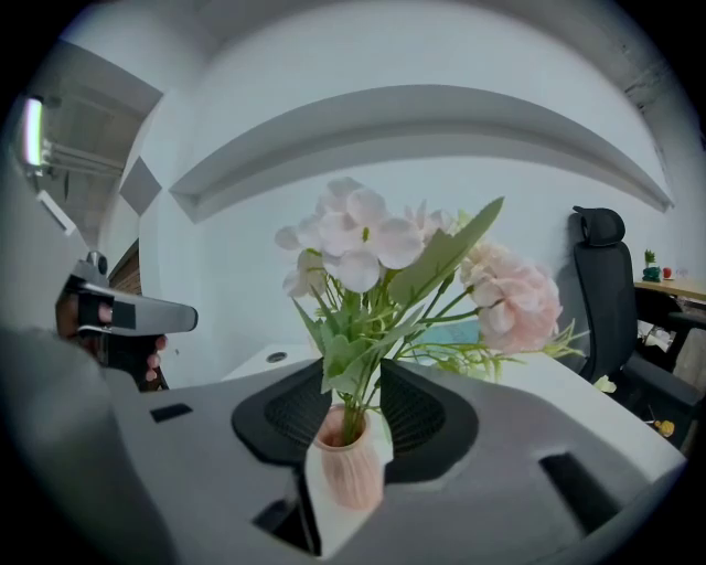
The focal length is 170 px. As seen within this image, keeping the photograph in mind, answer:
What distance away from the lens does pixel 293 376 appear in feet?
0.25

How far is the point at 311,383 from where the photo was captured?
81 mm

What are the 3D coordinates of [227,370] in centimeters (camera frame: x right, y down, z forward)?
(-64.6, 47.4, 67.3)

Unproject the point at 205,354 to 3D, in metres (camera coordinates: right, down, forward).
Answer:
(-0.748, 0.388, 0.635)

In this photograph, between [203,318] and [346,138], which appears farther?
[203,318]

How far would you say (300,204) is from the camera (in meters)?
0.54

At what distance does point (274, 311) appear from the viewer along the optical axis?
0.59 m

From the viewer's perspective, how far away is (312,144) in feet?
1.70

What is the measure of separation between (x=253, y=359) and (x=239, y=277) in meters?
0.33

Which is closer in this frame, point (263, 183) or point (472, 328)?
point (472, 328)

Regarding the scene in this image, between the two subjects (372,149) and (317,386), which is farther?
(372,149)

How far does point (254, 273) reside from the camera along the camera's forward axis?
590 mm

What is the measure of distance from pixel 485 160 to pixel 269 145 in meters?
0.79

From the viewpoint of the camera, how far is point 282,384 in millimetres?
66

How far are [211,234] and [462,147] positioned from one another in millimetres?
1095

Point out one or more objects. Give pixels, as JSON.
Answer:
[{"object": "vase", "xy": [351, 465]}]

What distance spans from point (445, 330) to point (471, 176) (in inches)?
20.21

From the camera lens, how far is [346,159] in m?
0.50
